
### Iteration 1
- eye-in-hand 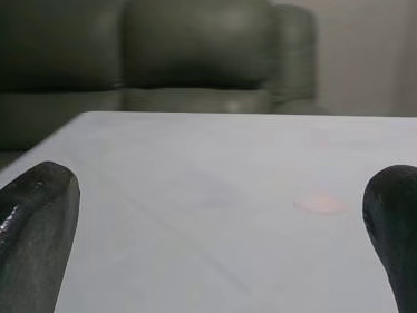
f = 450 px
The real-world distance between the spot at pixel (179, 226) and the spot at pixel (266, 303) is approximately 12.1 cm.

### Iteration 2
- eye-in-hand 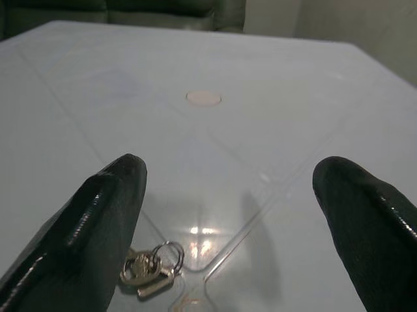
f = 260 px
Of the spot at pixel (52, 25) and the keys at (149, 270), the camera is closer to the keys at (149, 270).
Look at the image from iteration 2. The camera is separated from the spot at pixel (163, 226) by 18.2 cm.
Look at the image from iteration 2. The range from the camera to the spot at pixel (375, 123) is 32.8 cm.
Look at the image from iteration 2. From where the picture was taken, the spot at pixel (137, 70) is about 40.8 cm away.
